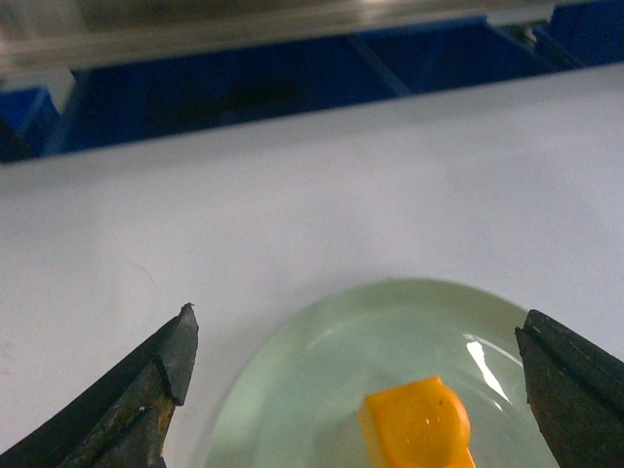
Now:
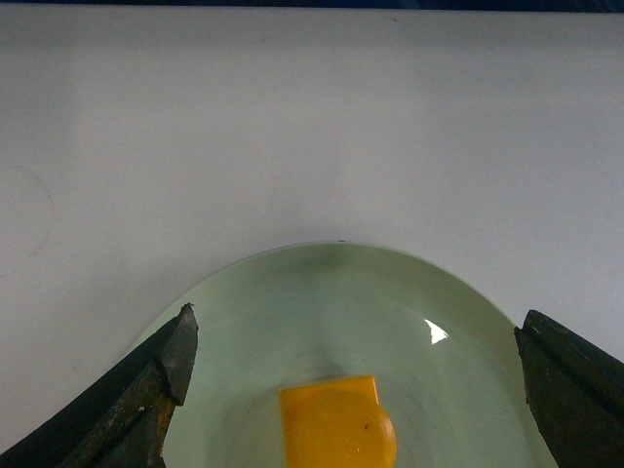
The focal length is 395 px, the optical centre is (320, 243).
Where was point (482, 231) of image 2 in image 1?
[503, 256]
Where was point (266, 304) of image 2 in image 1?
[334, 342]
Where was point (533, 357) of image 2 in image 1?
on the gripper
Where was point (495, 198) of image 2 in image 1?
[507, 228]
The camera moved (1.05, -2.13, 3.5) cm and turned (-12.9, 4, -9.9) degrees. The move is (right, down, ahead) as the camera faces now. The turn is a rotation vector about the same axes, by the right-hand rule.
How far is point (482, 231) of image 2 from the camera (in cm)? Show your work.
In image 1: (503, 256)
Lens distortion: small
Without the rotation = (503, 256) rotated by (12.9, -4, 9.9) degrees = (475, 196)
Shift in y = 196 - 231 = -35 px
Pixels from centre = 196 - 243 = -47 px
Depth = (focal length * move down - pixels from centre * move ahead) / shift = (395 * (-2.13) - (-47) * 3.5) / (-35) = (-841.35 - (-164.5)) / (-35) = -676.85 / (-35) = 19.3 cm
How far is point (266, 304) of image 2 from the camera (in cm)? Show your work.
In image 1: (334, 342)
Lens distortion: small
Without the rotation = (334, 342) rotated by (12.9, -4, 9.9) degrees = (297, 250)
Shift in y = 250 - 304 = -54 px
Pixels from centre = 250 - 243 = 7 px
Depth = (focal length * move down - pixels from centre * move ahead) / shift = (395 * (-2.13) - 7 * 3.5) / (-54) = (-841.35 - 24.5) / (-54) = -865.85 / (-54) = 16.0 cm
